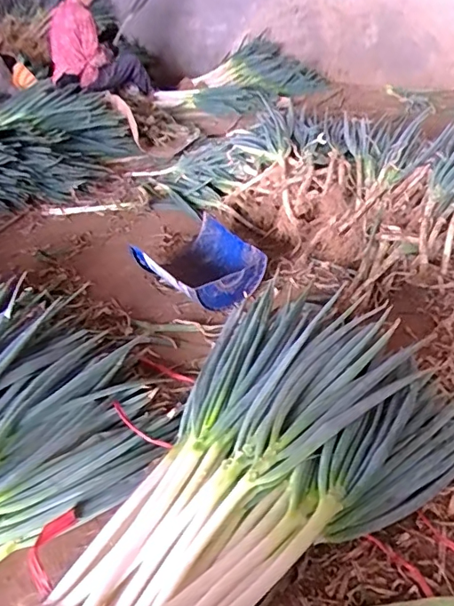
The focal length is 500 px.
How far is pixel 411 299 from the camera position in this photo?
60.19 inches

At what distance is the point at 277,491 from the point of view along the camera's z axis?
839mm

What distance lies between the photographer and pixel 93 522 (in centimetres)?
100.1

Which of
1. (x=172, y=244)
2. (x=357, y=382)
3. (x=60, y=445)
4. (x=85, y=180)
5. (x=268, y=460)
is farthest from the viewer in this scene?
(x=85, y=180)

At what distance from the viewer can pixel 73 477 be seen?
1042 millimetres

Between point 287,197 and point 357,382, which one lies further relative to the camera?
point 287,197

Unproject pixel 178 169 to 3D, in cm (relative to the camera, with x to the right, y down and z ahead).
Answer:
(-26.4, -72.3, 273.5)

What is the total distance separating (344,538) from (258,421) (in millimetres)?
249

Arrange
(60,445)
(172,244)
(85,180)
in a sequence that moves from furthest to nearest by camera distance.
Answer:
1. (85,180)
2. (172,244)
3. (60,445)

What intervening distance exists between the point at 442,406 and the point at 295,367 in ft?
1.412

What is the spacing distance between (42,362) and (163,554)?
25.16 inches

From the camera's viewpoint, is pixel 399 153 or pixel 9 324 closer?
pixel 9 324

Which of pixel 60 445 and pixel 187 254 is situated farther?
pixel 187 254

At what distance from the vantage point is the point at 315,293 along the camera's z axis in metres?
1.627

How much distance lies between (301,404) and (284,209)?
3.856 feet

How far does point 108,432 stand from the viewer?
114.8 centimetres

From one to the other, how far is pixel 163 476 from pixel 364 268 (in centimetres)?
107.1

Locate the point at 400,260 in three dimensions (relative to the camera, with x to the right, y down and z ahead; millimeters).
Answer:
(582, -142, 1680)

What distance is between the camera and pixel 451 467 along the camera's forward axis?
100.5 cm

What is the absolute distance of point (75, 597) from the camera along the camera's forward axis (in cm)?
73.8

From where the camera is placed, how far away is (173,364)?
139.3 cm

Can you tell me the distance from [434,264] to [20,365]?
1.298m

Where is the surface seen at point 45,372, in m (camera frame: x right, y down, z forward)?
(-0.437, 0.169, 1.213)
